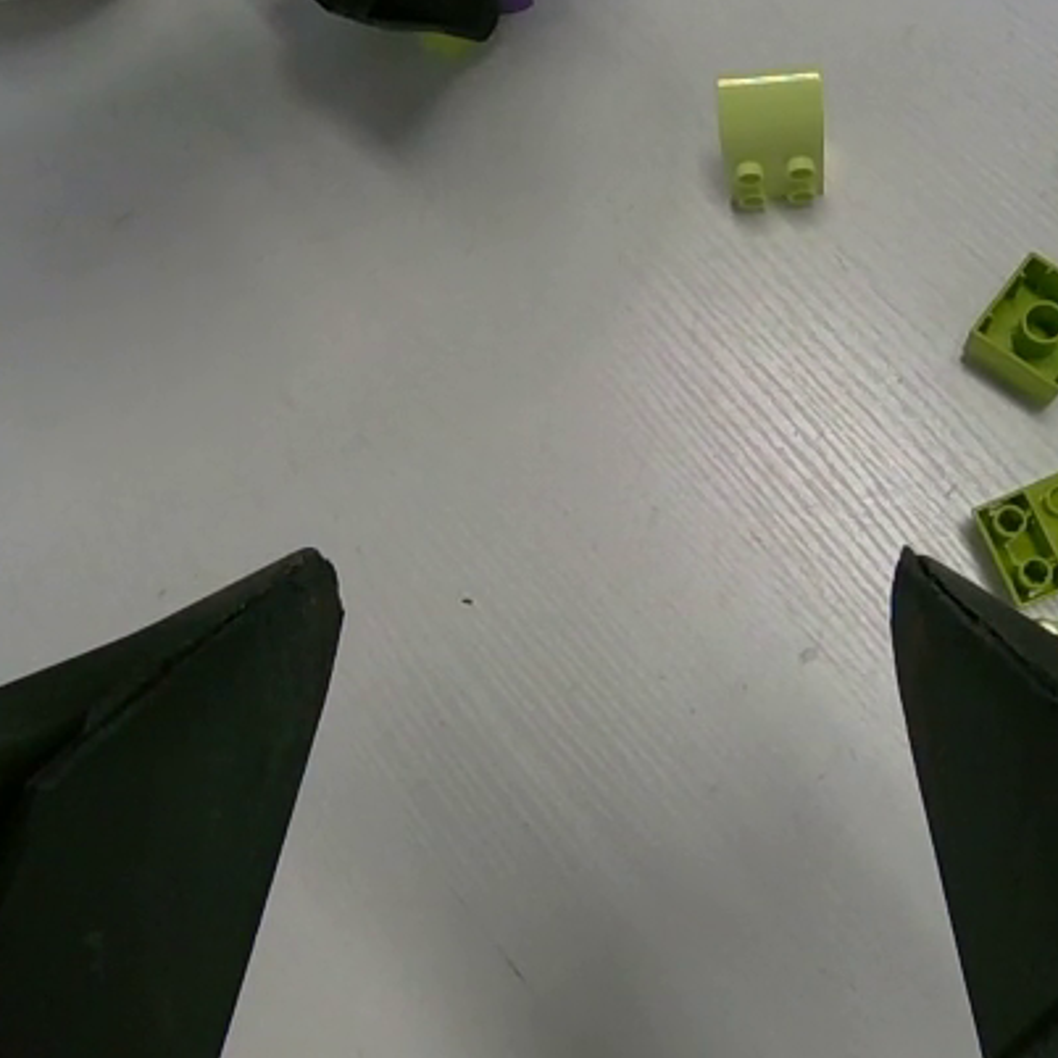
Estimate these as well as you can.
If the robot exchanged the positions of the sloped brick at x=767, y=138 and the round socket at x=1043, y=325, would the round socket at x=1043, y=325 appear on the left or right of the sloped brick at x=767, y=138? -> left
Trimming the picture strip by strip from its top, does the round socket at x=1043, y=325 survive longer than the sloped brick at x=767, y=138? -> yes
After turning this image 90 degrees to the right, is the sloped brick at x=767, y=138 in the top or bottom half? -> bottom
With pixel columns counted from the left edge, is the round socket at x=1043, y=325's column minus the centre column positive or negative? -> positive
